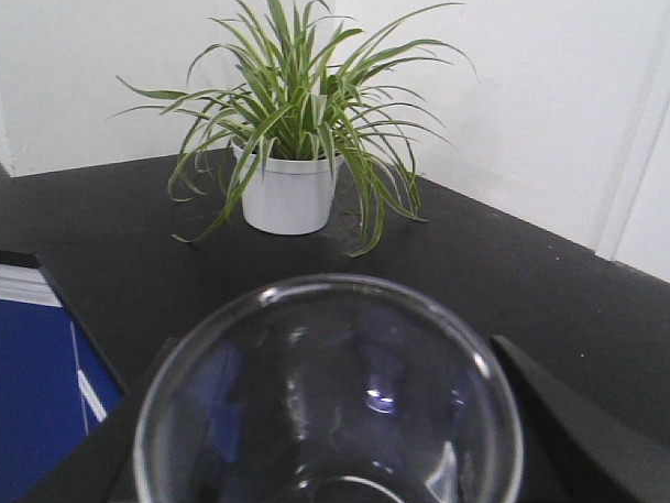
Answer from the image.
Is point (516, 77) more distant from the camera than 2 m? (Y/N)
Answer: N
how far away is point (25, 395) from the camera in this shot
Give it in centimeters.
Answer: It's roughly 86.4 cm from the lens.
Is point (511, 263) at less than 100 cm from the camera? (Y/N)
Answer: Y
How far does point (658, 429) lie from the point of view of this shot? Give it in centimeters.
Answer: 56.7 cm, roughly.
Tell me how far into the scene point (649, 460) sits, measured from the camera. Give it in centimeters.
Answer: The depth is 7.4 cm.
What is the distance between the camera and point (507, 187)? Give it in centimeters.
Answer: About 103.7 cm.
